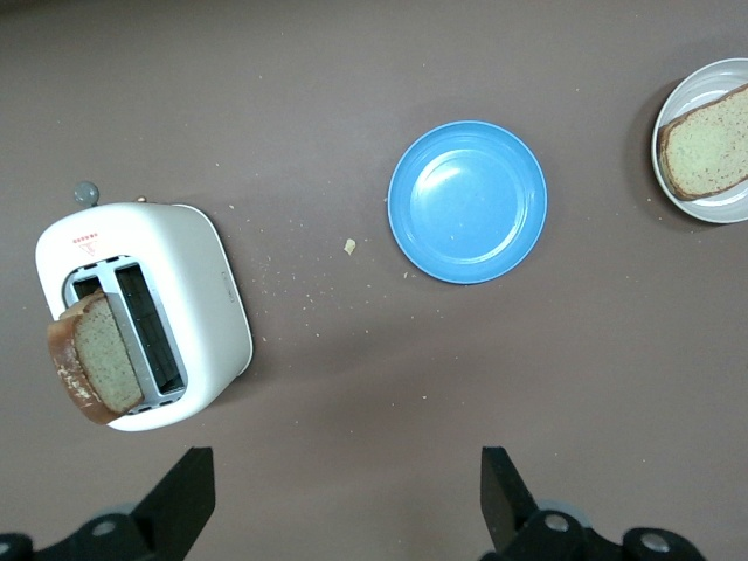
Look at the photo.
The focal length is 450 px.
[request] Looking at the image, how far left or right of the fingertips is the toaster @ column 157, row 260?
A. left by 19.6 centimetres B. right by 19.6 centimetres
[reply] A
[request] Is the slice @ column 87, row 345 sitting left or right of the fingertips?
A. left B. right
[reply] A
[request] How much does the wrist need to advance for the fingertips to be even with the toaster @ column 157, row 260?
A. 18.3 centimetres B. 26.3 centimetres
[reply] B
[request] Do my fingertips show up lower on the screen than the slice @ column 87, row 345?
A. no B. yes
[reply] B
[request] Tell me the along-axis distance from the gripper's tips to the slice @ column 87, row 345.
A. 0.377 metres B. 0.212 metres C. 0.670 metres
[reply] B
